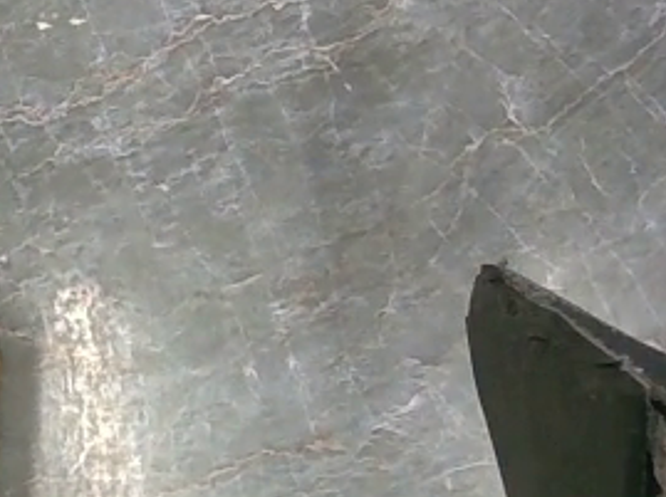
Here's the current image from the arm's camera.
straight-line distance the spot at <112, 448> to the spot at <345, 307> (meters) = 0.079
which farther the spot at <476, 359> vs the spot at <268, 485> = spot at <268, 485>
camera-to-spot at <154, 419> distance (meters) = 0.279
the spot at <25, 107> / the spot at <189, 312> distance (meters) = 0.079
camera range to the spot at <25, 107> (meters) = 0.280
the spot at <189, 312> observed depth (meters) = 0.277
